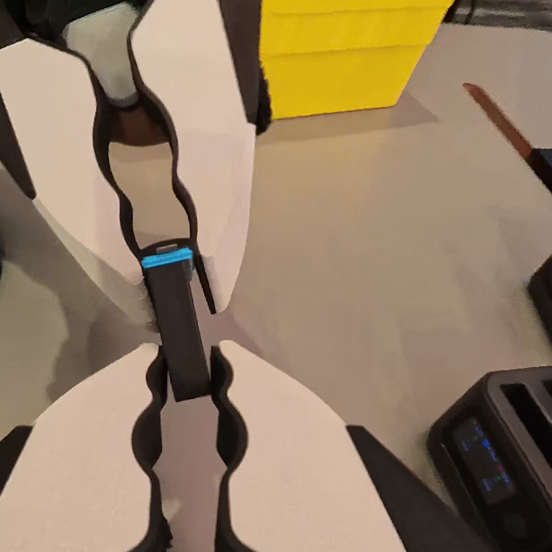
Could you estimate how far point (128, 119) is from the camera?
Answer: Around 19.0 cm
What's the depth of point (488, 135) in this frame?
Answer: Around 48.9 cm
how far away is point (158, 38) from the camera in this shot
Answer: Around 14.4 cm
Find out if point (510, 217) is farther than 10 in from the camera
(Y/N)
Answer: Y
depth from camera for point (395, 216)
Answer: Around 37.2 cm
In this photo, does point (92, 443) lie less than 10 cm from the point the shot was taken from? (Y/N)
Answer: Y
